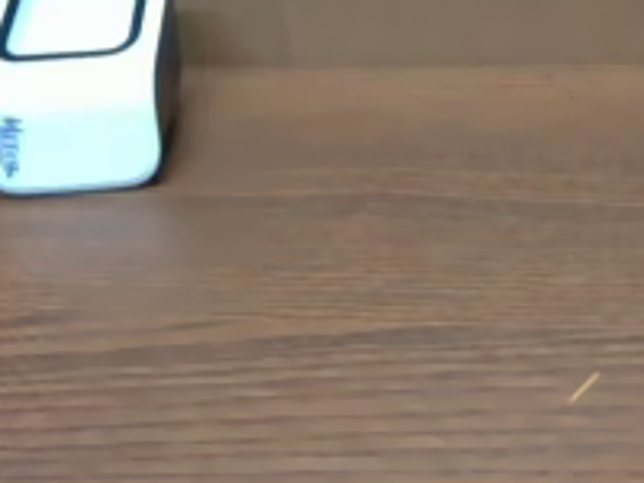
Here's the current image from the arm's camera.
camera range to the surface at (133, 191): 53 centimetres
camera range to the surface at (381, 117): 58 centimetres
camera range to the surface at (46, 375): 42 centimetres
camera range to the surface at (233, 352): 42 centimetres
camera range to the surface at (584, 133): 54 centimetres
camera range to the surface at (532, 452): 35 centimetres
